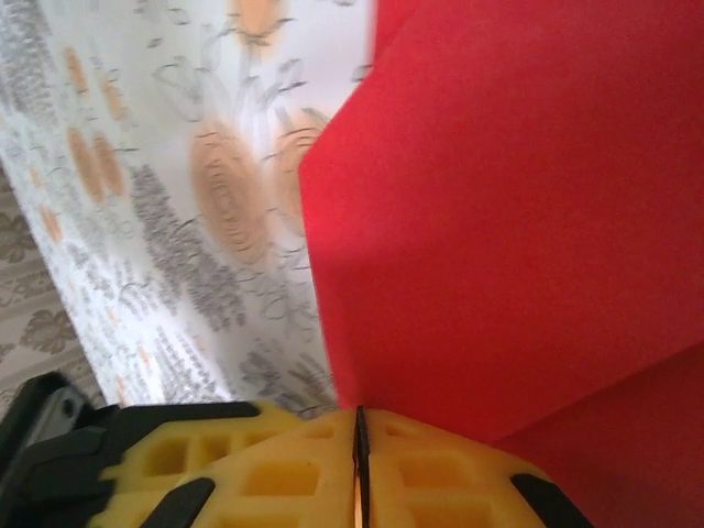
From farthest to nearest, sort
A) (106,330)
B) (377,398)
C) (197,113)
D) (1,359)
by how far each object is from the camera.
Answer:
(1,359) > (106,330) > (197,113) > (377,398)

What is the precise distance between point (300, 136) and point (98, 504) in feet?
0.312

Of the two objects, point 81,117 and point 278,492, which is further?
point 81,117

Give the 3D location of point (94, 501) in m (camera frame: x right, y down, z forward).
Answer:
(-0.061, 0.055, 0.099)

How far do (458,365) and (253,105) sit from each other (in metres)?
0.072

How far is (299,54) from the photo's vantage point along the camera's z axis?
8.2cm

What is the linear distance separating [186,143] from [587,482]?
0.129 m

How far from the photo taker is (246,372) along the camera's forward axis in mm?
162

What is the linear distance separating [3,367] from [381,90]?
2.359 ft

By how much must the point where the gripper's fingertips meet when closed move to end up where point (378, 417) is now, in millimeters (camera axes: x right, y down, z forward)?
(3, -6, -10)

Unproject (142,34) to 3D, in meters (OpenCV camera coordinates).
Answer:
(-0.062, -0.067, 0.124)

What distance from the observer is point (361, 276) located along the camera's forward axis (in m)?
0.084

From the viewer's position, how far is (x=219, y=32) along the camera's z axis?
9.7 centimetres

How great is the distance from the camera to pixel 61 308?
0.615 m

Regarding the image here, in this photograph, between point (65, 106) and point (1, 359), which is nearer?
point (65, 106)

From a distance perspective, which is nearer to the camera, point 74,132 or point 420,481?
point 420,481

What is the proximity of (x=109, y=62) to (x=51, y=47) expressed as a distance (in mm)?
70

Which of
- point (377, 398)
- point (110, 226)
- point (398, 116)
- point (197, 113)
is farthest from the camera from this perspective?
point (110, 226)

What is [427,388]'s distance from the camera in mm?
80

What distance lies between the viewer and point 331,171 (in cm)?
8.1

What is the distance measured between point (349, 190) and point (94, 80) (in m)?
0.148

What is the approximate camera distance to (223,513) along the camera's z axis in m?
0.055

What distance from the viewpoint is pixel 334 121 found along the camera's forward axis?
0.257 feet

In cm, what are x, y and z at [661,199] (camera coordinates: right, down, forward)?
(3.4, -0.7, 4.7)

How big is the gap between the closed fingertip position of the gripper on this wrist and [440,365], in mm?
28

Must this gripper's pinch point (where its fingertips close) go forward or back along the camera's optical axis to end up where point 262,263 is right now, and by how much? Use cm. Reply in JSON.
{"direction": "forward", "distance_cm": 2.9}

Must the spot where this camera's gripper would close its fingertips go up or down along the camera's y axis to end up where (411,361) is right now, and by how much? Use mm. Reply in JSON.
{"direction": "up", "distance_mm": 17}
